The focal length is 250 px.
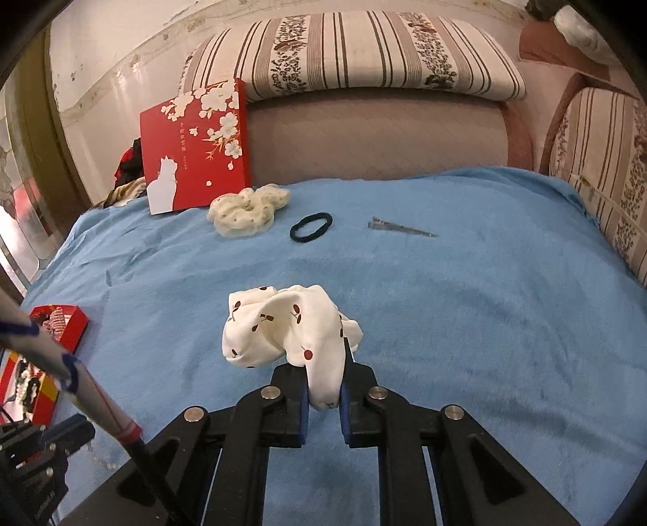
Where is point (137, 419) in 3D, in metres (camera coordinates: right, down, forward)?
(-0.165, 0.127, 0.152)

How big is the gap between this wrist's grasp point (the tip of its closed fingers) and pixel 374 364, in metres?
0.065

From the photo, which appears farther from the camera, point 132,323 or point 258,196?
point 258,196

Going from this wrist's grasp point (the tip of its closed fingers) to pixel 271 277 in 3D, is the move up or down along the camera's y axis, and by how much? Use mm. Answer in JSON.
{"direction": "up", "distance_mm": 38}

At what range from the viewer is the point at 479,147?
0.381 m

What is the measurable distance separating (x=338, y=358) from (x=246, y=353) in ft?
0.142

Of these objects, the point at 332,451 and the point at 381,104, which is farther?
the point at 381,104

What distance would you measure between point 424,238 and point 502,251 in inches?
3.99

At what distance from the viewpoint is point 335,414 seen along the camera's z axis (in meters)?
0.153

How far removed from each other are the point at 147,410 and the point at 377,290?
9.60 inches

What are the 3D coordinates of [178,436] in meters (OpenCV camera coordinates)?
(-0.040, 0.045, 0.051)

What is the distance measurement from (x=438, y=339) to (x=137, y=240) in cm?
50.1

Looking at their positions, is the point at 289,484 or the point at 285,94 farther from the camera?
the point at 285,94

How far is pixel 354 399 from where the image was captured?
7.5 cm

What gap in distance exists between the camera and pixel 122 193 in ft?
1.796

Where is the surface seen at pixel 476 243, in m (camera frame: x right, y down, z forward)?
(0.188, -0.042, 0.252)

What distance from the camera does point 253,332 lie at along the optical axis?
105 mm

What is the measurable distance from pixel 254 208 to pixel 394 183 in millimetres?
248

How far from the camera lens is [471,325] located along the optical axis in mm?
183

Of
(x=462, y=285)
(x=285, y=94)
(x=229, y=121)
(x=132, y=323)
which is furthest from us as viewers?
(x=285, y=94)

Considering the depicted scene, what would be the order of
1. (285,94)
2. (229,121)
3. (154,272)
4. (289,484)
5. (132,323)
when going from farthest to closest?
(285,94), (229,121), (154,272), (132,323), (289,484)

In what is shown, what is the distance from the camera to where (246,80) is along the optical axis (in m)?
0.336

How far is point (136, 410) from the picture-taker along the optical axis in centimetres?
15.8

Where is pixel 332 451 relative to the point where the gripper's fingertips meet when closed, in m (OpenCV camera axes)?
(0.007, 0.077, 0.006)

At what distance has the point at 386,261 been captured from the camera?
0.830ft

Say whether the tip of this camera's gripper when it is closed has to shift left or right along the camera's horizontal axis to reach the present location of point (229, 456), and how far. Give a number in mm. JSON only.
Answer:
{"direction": "left", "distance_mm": 24}

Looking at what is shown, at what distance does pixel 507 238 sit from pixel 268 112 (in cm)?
47.3
